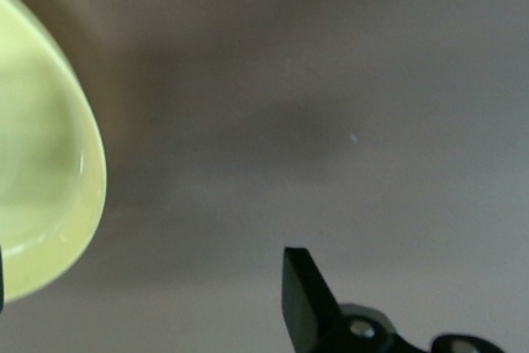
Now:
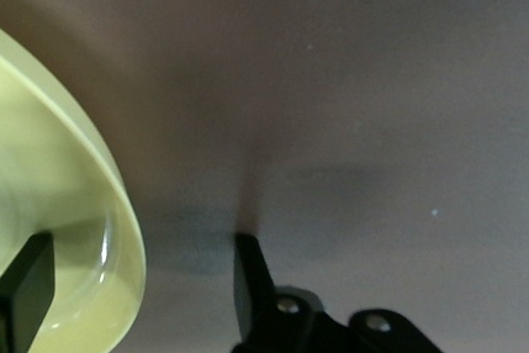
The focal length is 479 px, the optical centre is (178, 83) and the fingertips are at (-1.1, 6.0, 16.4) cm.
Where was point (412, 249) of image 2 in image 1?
[341, 172]
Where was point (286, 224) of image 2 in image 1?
[241, 152]
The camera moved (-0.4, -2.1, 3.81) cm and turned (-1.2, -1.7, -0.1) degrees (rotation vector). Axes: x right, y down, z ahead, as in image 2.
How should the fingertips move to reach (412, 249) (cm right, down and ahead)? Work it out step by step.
Same point in image 1: (341, 172)
Lens distortion: small
Corrected for the turn = (341, 172) rotated by (1.2, 1.7, 0.1) degrees = (356, 163)
Shift in y = 163 − 249 = -86 px
Pixels from centre = 163 − 83 = 80 px
Depth = (focal length × move down − pixels from centre × move ahead) / shift = (479 × (-2.1) − 80 × 3.81) / (-86) = (-1005.9 − 304.8) / (-86) = -1310.7 / (-86) = 15.2 cm
Right of the camera ≈ 7.6 cm
Down from the camera ≈ 5.4 cm
From the fingertips = (right, down, depth) − fingertips = (7.6, 5.4, 15.2) − (-1.1, 6.0, 16.4) = (8.7, -0.6, -1.2) cm
Between the fingers? no
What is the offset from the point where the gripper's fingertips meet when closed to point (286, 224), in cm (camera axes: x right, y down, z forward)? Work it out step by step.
Same point in image 1: (241, 152)
Lens distortion: small
Corrected for the turn = (241, 152) rotated by (1.2, 1.7, 0.1) degrees = (255, 142)
Shift in y = 142 − 224 = -82 px
Pixels from centre = 142 − 83 = 59 px
Depth = (focal length × move down − pixels from centre × move ahead) / shift = (479 × (-2.1) − 59 × 3.81) / (-82) = (-1005.9 − 224.79) / (-82) = -1230.69 / (-82) = 15.0 cm
Right of the camera = (x − centre x) × depth / focal length = (286 − 178) × 15.0 / 479 = 3.4 cm
Down from the camera = (y − centre y) × depth / focal length = (224 − 83) × 15.0 / 479 = 4.4 cm
From the fingertips = (right, down, depth) − fingertips = (3.4, 4.4, 15.0) − (-1.1, 6.0, 16.4) = (4.5, -1.6, -1.4) cm
Between the fingers? maybe
